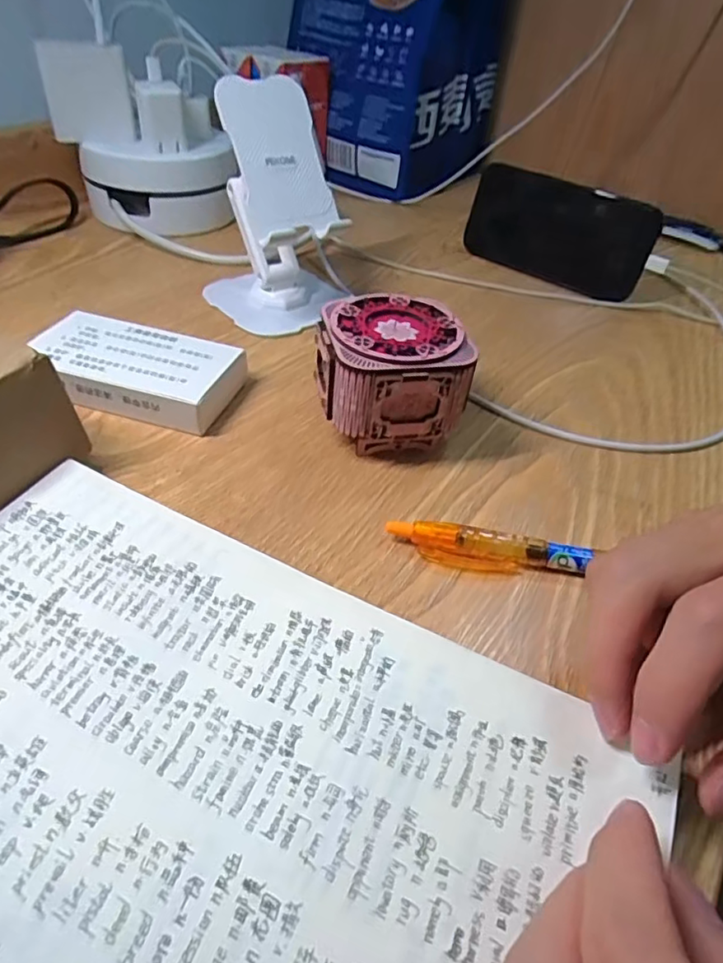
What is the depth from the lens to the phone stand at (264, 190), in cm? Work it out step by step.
Edges: (282, 74), (267, 336)
Actual size parallel to the image plane ≈ 16.5 cm
Size in the image = √((282 − 267)² + (336 − 74)²) = 262 px
Focal length ≈ 580 px
Distance = focal length × actual size ÷ size in the image = 580 × 16.5 ÷ 262 = 36.5 cm
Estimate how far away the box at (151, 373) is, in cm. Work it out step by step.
Edges: (29, 344), (238, 394)
Actual size parallel to the image plane ≈ 11.4 cm
Size in the image = √((238 − 29)² + (394 − 344)²) = 215 px
Distance = focal length × actual size ÷ size in the image = 580 × 11.4 ÷ 215 = 30.8 cm
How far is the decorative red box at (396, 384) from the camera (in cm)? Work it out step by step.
Edges: (315, 370), (475, 370)
Actual size parallel to the image plane ≈ 8.0 cm
Size in the image = 475 − 315 = 160 px
Distance = focal length × actual size ÷ size in the image = 580 × 8.0 ÷ 160 = 29.0 cm
